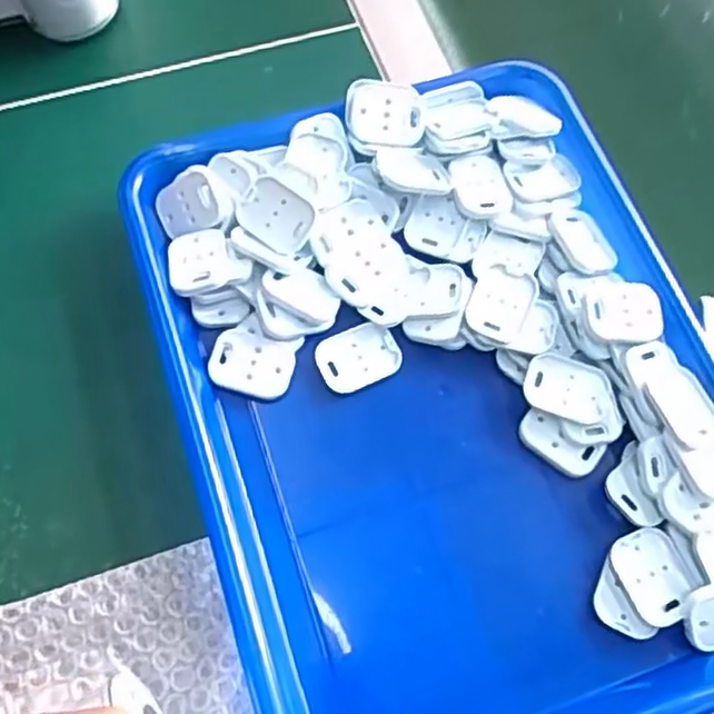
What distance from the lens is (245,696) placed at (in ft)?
1.041

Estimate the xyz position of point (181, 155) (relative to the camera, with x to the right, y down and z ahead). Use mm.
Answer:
(-90, -104, 390)

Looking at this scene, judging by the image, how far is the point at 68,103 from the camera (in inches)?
17.36

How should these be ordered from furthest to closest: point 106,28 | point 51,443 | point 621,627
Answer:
1. point 106,28
2. point 51,443
3. point 621,627

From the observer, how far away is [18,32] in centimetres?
44.5

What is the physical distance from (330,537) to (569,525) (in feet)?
0.363

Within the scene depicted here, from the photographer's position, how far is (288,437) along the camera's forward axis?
362 millimetres

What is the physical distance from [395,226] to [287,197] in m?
0.058

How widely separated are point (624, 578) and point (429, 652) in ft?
0.303

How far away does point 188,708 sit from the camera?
31.8cm

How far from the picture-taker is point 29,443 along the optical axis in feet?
1.201

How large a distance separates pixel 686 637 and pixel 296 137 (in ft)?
0.982

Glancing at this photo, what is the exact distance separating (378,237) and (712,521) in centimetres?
20.4

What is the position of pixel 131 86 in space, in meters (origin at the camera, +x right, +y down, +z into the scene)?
(-0.134, -0.161, 0.447)

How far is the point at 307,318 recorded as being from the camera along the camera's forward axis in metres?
0.370

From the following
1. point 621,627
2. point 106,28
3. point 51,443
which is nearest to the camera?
point 621,627

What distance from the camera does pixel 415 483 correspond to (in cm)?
35.7

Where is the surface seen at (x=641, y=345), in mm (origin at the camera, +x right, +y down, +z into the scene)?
(136, -6, 360)

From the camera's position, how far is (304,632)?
0.331 meters

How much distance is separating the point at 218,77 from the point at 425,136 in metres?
0.140

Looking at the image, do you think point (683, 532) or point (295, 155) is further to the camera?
point (295, 155)

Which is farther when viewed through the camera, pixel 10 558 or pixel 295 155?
pixel 295 155

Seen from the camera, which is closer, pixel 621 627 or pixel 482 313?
pixel 621 627
